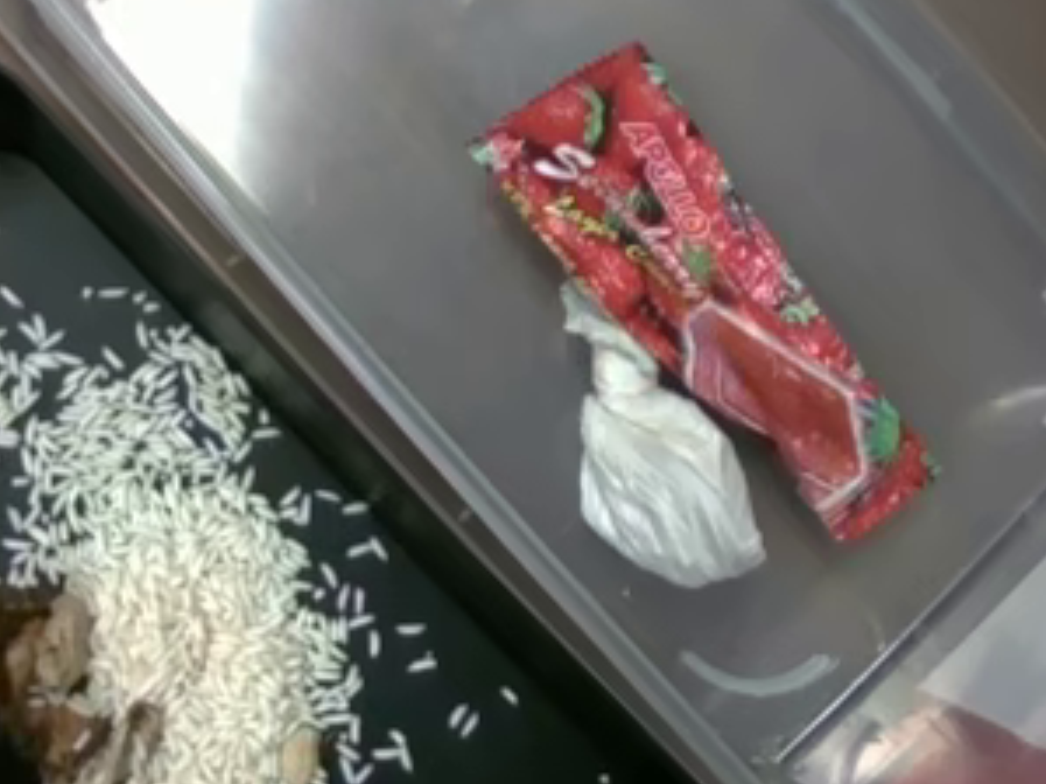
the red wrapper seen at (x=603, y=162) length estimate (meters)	0.13
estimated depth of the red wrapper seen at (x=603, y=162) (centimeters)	28
